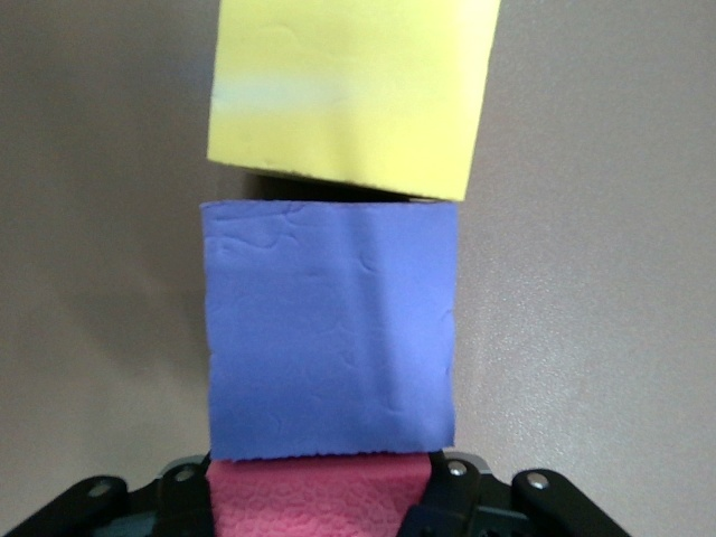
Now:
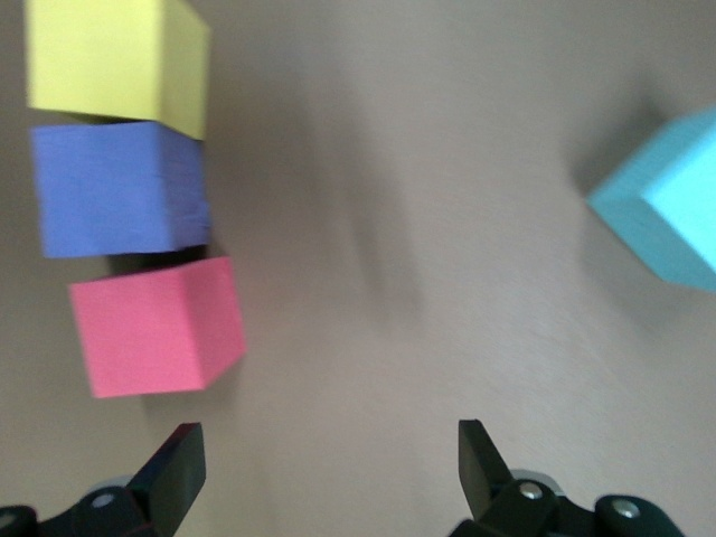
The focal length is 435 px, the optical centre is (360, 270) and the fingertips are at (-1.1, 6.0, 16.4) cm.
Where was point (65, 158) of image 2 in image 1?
[267, 266]
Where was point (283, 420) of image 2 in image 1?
out of view
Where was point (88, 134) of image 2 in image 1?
[327, 220]
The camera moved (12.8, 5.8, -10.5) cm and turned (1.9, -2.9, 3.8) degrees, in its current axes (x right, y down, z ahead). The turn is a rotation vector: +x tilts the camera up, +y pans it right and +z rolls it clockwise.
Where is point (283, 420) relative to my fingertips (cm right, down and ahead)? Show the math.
Match in image 1: out of view, so can't triangulate
Depth ≈ 27.0 cm
Right of the camera = (x - centre x) × depth / focal length = (283 - 360) × 27.0 / 435 = -4.8 cm
Down from the camera = (y - centre y) × depth / focal length = (420 - 270) × 27.0 / 435 = 9.3 cm
Offset = (right, down, depth) - fingertips = (-4.8, 9.3, 27.0) - (-1.1, 6.0, 16.4) = (-3.7, 3.3, 10.6) cm
Would the fingertips close on that exact spot? no
